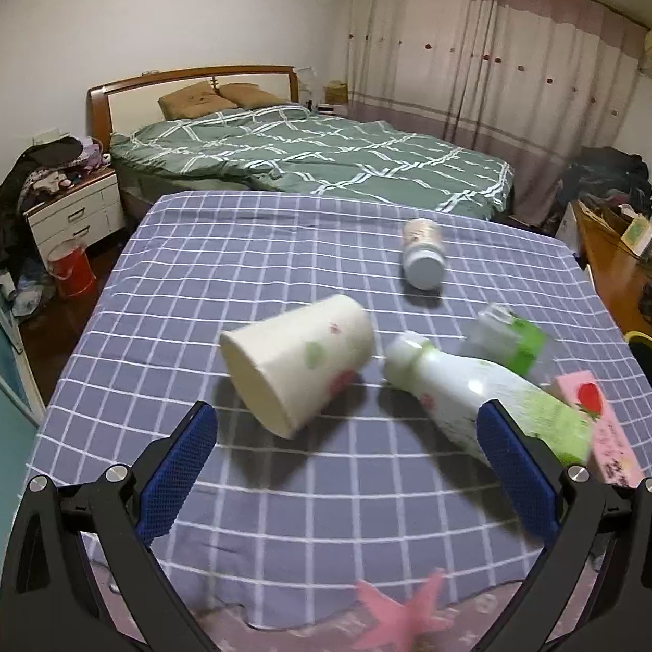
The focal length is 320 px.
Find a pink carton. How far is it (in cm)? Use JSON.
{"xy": [601, 434], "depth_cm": 16.2}
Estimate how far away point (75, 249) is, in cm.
114.4
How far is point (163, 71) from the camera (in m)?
1.438
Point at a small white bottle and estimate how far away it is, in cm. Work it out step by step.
Location: (423, 254)
Edges: (401, 255), (445, 255)
Size in pixels = 445 - 401 = 44 px
Physical size ≈ 4.5 cm
Depth = focal length * physical size / size in pixels = 320 * 4.5 / 44 = 32.7 cm
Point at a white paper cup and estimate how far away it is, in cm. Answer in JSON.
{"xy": [299, 363], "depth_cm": 17.0}
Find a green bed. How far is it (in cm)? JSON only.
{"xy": [315, 152], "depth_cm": 127.4}
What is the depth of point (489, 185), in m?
1.276
